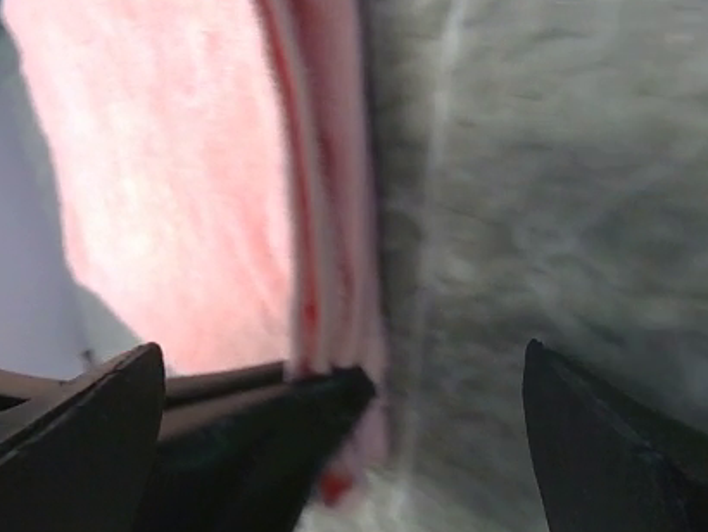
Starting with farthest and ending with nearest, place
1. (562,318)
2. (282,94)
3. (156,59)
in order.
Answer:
(156,59) > (282,94) > (562,318)

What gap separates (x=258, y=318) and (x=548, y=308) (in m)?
0.113

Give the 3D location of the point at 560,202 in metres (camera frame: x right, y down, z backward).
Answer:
(0.040, -0.012, -0.130)

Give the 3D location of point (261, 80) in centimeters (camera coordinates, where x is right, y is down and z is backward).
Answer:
(-2.2, -4.5, -16.6)

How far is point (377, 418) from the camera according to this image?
21.4 cm

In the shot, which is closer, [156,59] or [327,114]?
[327,114]

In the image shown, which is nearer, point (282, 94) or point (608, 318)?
point (608, 318)

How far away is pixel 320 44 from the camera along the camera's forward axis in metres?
0.159

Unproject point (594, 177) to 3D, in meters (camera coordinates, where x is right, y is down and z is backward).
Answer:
(0.043, -0.016, -0.121)

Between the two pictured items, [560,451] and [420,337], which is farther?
[420,337]

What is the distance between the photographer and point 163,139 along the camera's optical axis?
0.245m

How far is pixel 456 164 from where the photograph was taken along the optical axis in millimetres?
151

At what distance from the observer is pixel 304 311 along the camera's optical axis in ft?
0.614

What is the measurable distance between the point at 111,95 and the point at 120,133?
0.055 ft

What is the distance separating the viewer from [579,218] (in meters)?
0.127

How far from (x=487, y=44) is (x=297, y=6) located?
49 mm

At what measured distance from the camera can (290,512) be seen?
0.188m

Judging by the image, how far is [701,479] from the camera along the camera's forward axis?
75 mm

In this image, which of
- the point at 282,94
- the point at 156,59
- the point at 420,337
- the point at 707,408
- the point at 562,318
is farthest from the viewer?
the point at 156,59

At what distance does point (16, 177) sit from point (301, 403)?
2.188ft

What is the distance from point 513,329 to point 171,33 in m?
0.133

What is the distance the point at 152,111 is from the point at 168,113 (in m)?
0.016

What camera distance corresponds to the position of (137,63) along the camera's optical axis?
237 millimetres
